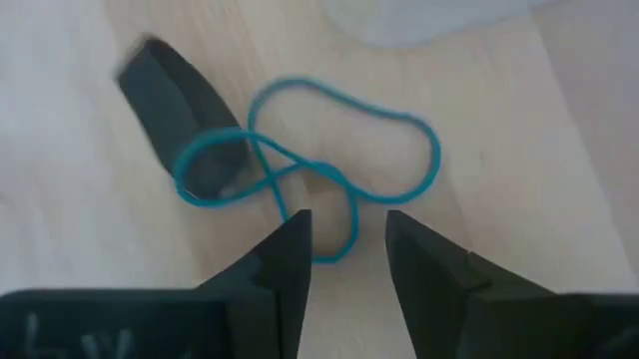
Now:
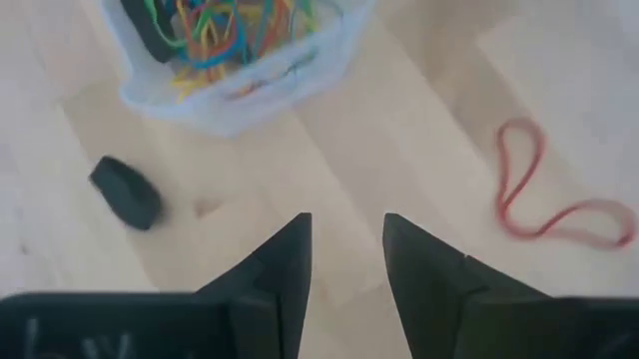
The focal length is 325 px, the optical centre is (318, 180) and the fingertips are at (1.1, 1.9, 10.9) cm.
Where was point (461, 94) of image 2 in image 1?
out of view
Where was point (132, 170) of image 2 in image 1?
[195, 70]
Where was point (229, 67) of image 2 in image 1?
out of view
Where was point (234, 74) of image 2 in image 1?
out of view
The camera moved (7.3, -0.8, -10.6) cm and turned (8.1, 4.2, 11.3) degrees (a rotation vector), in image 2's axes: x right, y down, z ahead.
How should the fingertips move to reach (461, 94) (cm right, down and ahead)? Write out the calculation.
Same point in image 1: out of view, so can't triangulate
Estimated depth ≈ 23.0 cm
Right of the camera = (x − centre x) × depth / focal length = (461 − 318) × 23.0 / 325 = 10.1 cm
Down from the camera = (y − centre y) × depth / focal length = (94 − 180) × 23.0 / 325 = -6.1 cm
Offset = (right, down, depth) − fingertips = (10.1, -6.1, 23.0) − (1.1, 1.9, 10.9) = (9.0, -8.0, 12.1) cm
Between the fingers? no
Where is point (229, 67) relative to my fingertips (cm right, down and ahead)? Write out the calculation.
Same point in image 1: out of view, so can't triangulate
Estimated depth ≈ 21.3 cm
Right of the camera = (x − centre x) × depth / focal length = (229 − 318) × 21.3 / 325 = -5.8 cm
Down from the camera = (y − centre y) × depth / focal length = (67 − 180) × 21.3 / 325 = -7.4 cm
Offset = (right, down, depth) − fingertips = (-5.8, -7.4, 21.3) − (1.1, 1.9, 10.9) = (-6.9, -9.3, 10.4) cm
Between the fingers? no
